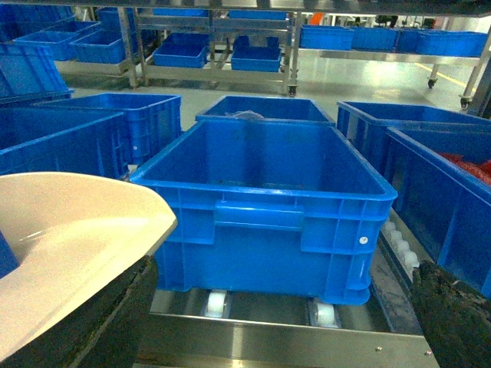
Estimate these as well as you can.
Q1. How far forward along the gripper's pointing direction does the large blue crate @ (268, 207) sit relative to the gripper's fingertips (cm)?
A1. 21.7 centimetres

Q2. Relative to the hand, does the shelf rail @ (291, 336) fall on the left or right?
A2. right

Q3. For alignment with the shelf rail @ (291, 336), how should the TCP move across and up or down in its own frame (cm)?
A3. right 3.5 centimetres, down 25.7 centimetres

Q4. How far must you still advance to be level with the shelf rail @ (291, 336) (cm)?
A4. 14.6 centimetres

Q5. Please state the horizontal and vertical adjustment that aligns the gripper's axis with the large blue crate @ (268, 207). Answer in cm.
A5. right 0.7 centimetres, down 12.3 centimetres

